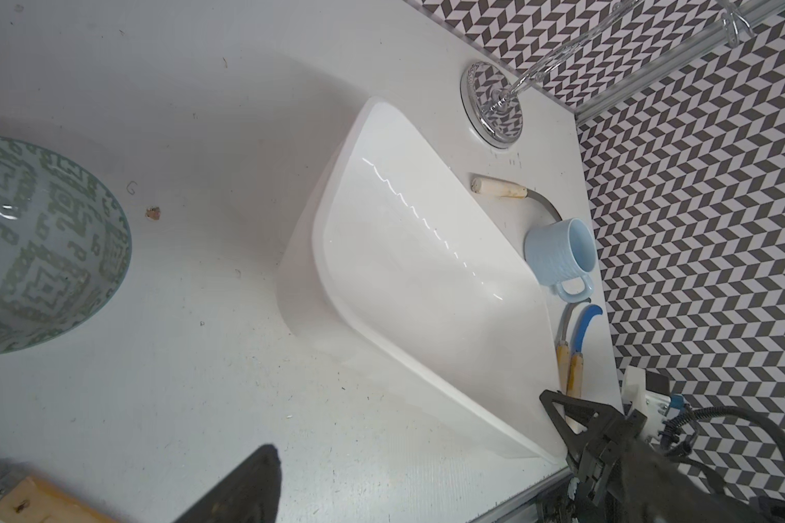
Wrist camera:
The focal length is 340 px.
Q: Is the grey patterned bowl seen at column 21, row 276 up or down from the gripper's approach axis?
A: down
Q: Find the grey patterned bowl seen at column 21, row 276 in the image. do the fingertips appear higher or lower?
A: lower
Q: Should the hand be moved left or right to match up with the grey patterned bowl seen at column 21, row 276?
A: left
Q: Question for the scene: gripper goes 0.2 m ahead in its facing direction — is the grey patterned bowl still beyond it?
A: no
